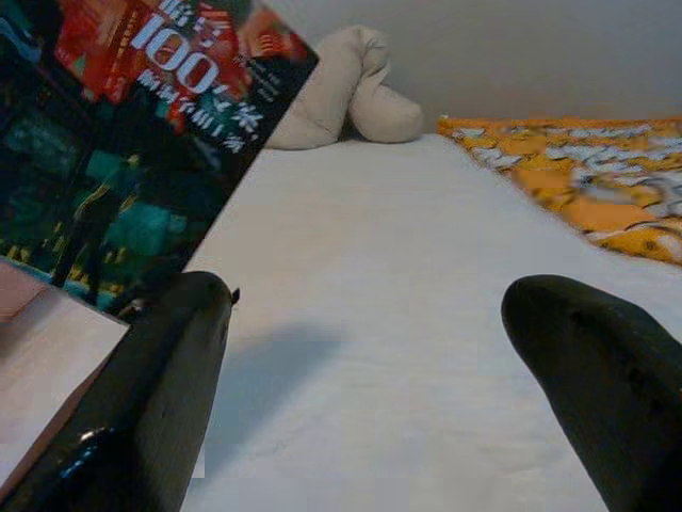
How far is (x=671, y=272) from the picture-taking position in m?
0.48

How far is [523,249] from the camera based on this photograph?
552 millimetres

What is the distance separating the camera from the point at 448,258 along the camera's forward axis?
53.4 centimetres

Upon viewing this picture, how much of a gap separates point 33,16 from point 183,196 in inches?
4.08

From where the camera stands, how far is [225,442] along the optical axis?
0.30 metres

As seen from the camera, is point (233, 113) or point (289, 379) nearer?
point (233, 113)

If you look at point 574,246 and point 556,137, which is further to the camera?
point 556,137

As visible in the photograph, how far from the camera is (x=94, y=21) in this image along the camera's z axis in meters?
0.21

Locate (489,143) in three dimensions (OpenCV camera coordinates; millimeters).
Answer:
(363, -272, 1043)

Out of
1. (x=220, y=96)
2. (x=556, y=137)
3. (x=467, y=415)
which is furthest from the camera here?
(x=556, y=137)

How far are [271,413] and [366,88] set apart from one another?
96.1 cm

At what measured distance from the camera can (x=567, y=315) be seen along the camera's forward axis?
8.0cm

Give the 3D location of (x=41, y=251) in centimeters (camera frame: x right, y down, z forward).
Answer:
(-14.5, -0.2, 20.9)

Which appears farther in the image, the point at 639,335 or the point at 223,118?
the point at 223,118

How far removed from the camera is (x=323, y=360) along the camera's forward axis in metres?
0.37

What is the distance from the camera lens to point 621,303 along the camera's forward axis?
76mm

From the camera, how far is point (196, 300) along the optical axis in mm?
83

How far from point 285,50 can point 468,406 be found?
10.78 inches

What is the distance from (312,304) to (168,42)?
0.919 feet

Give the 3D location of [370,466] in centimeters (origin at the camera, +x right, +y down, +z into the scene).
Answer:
(2.0, 13.7, 28.1)

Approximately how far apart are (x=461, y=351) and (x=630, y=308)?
1.028 feet

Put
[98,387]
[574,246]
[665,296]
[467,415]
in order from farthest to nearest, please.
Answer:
[574,246] → [665,296] → [467,415] → [98,387]

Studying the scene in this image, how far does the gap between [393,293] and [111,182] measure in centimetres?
30.9
